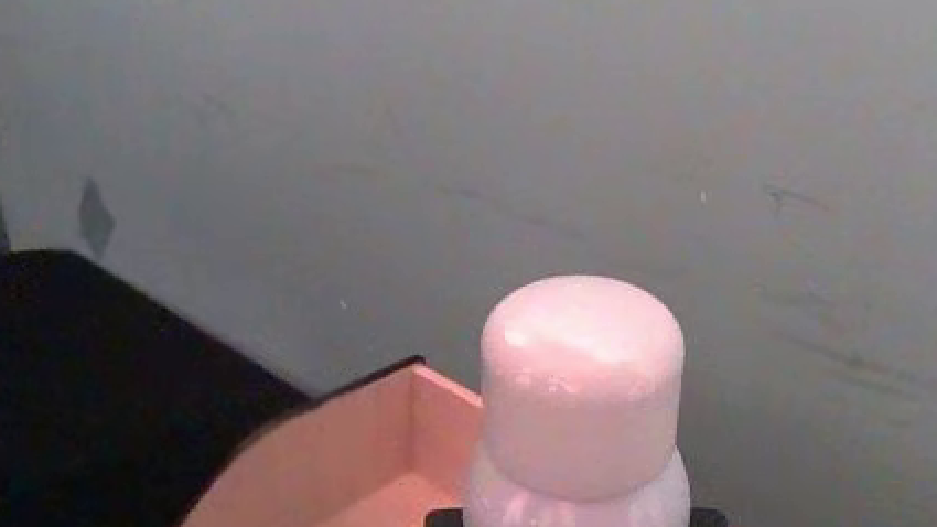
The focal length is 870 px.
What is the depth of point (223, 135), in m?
0.584
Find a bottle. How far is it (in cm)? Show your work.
Location: (576, 506)
Edges: (463, 505), (688, 495)
Span in the image = sqrt((688 - 463)^2 + (505 - 495)^2) = 225 px
Physical span ≈ 3.8 cm
Depth = focal length * physical span / span in the image = 870 * 3.8 / 225 = 14.7 cm
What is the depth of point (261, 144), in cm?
55.8
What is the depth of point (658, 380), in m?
0.136
